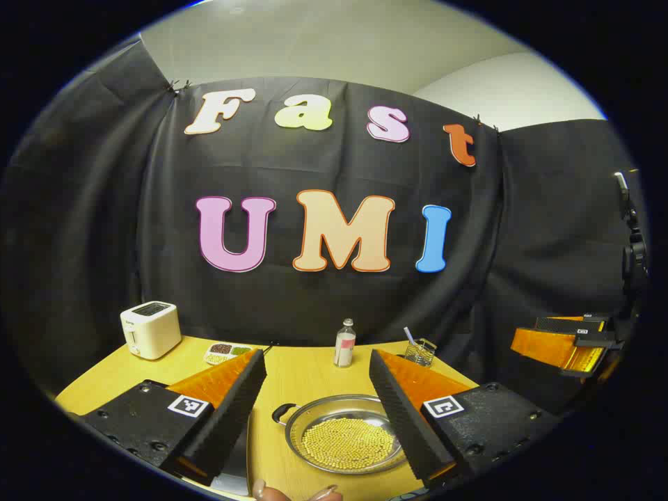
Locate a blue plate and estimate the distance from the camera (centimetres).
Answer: I don't see the blue plate anywhere in the frame.
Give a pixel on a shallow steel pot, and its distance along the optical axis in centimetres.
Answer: <333, 402>, 35.9 cm
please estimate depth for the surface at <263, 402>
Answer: In this image, the depth of the surface at <263, 402> is roughly 40.0 cm.
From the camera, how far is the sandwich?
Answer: I can't spot any sandwich.
